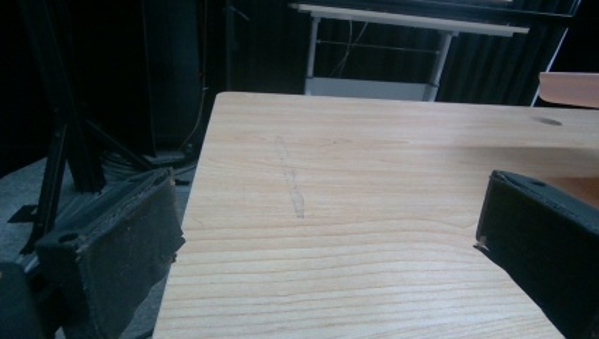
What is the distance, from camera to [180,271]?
0.17 m

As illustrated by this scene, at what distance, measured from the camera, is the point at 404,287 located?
0.567ft

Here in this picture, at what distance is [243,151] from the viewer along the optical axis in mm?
300

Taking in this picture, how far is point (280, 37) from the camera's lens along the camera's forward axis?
3.623ft

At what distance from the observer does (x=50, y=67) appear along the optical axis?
75.2cm

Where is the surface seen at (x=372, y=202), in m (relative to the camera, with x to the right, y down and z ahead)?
(0.058, 0.026, 0.245)

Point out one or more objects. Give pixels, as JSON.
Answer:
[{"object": "box lid", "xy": [568, 88]}]

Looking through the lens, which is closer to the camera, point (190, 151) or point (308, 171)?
point (308, 171)

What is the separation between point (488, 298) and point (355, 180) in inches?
5.24

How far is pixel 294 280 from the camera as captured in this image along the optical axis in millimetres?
170

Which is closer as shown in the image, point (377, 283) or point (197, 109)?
point (377, 283)

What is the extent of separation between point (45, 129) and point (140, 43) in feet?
1.58

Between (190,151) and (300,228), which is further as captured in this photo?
(190,151)

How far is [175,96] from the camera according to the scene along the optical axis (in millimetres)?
1123

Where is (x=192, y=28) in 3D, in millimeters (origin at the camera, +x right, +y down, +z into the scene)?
(-359, -474, 1026)

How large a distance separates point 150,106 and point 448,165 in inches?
42.50

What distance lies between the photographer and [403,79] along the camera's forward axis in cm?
126.6

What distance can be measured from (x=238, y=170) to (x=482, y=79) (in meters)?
1.44
